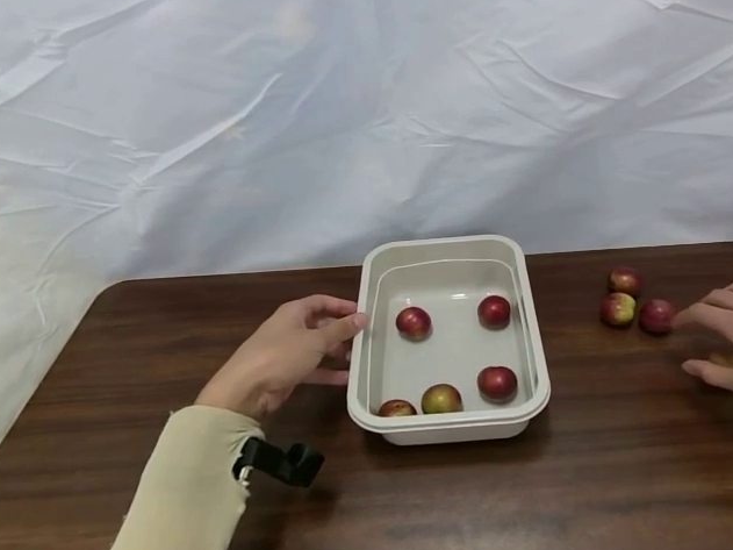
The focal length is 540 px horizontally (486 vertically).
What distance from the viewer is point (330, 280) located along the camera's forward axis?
78.2cm

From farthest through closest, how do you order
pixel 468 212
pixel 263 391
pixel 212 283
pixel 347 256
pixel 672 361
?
pixel 212 283, pixel 347 256, pixel 468 212, pixel 672 361, pixel 263 391

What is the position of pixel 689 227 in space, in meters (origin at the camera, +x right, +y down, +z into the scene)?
(0.369, -0.059, 0.562)

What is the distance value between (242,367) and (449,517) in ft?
0.682

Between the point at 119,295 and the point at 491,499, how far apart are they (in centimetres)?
52.1

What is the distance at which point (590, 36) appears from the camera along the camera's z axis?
37.4 centimetres

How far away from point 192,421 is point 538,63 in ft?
1.275

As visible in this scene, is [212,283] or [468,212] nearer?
[468,212]

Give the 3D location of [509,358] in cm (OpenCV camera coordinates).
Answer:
(14.1, 9.2, 52.5)

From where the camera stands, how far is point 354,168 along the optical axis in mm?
559

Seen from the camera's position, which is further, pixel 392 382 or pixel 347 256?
pixel 347 256

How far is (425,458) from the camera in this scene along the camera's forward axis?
47.6 cm

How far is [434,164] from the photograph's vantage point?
1.701 ft

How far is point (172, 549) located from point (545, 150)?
16.90 inches

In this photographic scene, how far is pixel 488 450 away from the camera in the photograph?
1.536 ft

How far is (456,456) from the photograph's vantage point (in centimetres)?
47.2

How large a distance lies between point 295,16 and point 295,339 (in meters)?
0.270

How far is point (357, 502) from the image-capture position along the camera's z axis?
0.463 meters

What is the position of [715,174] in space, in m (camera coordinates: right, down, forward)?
(0.349, -0.111, 0.485)

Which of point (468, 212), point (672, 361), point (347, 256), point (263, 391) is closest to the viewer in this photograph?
point (263, 391)

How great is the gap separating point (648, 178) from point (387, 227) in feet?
0.938

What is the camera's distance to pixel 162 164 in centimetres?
53.4

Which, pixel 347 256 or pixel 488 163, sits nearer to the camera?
pixel 488 163
